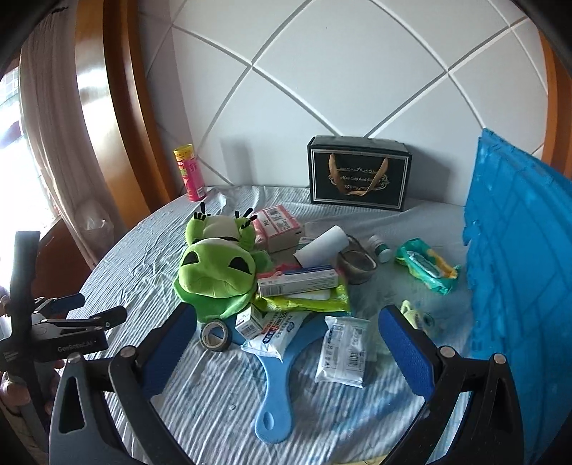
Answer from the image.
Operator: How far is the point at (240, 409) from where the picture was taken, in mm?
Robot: 244
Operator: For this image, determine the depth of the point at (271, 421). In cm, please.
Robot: 22.0
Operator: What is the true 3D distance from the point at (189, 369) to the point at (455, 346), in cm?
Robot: 45.0
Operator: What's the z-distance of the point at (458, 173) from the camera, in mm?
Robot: 523
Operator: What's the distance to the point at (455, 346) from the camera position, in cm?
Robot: 25.7
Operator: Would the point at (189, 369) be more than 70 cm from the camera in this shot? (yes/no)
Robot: No
